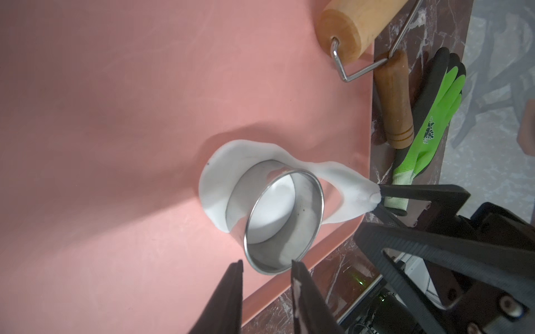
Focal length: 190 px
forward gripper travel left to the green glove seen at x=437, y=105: 22.2 centimeters
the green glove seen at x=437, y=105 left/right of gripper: right
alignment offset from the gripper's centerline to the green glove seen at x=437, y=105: right: 25.3 centimeters and up: 3.9 centimeters
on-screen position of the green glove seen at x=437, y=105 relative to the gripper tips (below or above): above
